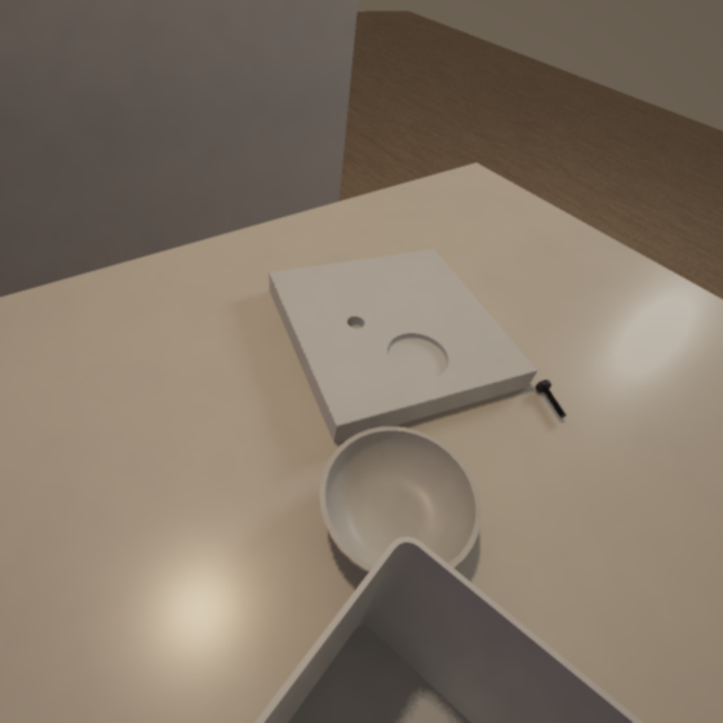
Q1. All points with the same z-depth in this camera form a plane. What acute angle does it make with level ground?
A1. 43°.

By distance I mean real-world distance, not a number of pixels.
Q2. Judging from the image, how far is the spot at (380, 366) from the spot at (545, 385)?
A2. 132mm.

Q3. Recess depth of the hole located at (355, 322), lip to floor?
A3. 8mm.

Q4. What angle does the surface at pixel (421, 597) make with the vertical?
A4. 0°.

